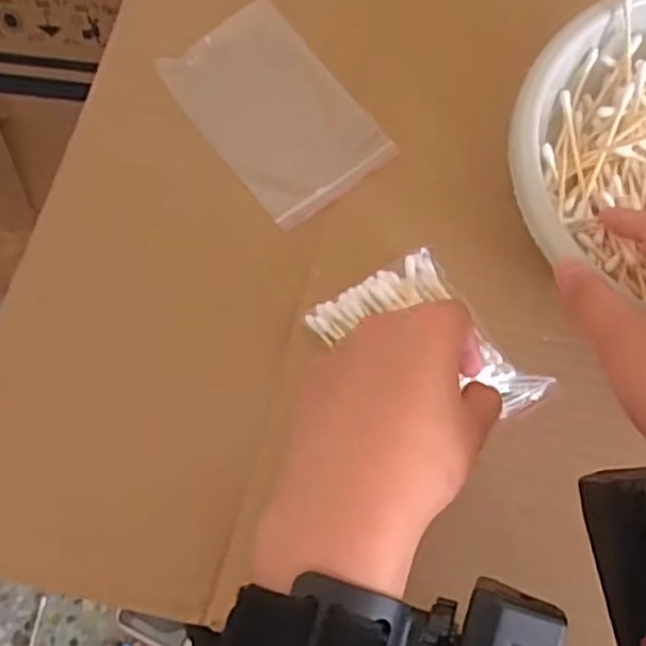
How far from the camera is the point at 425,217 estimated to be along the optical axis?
398mm

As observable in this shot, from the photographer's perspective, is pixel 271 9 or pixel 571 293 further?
pixel 271 9

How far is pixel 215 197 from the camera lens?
40.8cm

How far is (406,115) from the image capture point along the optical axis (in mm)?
421

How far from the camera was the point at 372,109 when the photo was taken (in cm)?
42.4

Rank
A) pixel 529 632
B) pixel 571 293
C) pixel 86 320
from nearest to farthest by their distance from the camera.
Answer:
pixel 529 632 < pixel 571 293 < pixel 86 320

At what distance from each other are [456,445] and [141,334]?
0.199m

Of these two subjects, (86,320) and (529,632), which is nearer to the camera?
(529,632)

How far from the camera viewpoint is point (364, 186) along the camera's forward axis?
40.8 centimetres

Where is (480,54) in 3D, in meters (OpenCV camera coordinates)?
(0.089, -0.151, 0.428)

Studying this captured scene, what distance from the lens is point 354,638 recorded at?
198 mm

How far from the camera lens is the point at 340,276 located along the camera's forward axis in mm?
392

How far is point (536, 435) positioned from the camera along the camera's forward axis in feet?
1.145

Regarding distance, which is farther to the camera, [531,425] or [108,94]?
[108,94]

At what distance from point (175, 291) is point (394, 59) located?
0.182 meters

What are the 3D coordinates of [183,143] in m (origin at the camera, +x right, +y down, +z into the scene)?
(-0.075, -0.097, 0.418)

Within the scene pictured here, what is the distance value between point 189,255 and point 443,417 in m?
0.203

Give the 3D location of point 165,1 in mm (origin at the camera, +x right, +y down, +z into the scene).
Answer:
(-90, -184, 449)

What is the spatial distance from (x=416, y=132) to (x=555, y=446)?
7.32 inches

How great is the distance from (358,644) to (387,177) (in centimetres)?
26.9

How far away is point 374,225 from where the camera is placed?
0.400 metres

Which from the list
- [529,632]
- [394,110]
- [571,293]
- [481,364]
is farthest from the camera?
[394,110]

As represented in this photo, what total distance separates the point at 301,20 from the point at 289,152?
0.282 ft
